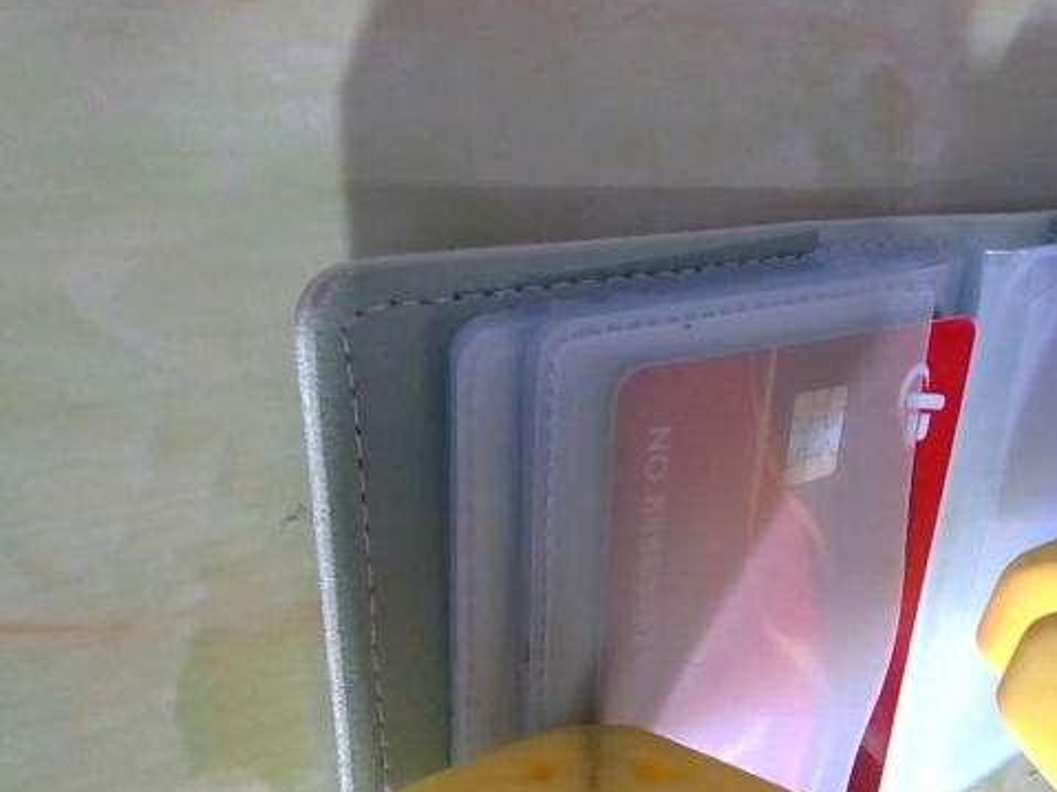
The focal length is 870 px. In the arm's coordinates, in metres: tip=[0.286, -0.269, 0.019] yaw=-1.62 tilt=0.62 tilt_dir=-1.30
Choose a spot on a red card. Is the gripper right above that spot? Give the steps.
Red card: pixel (760, 559)
Where the gripper would land: (592, 718)
Offset right in the picture ≈ 0.020 m
Offset up in the picture ≈ 0.015 m
Picture right, in the arm's axes = (cos(yaw), sin(yaw)) = (cos(-1.62), sin(-1.62)) = (-0.049, -0.999)
Picture up, in the arm's axes = (-sin(yaw), cos(yaw)) = (0.999, -0.049)
Move = offset right × picture right + offset up × picture up = 0.020 × (-0.049, -0.999) + 0.015 × (0.999, -0.049) = (0.014, -0.021) m
New position = tip + move = (0.286, -0.269) + (0.014, -0.021) = (0.300, -0.290) m
Length of the move = √(0.014² + (-0.021)²) = 0.025 m
Lined up (within 0.02 m)? 0.025 ≥ 0.02, so no
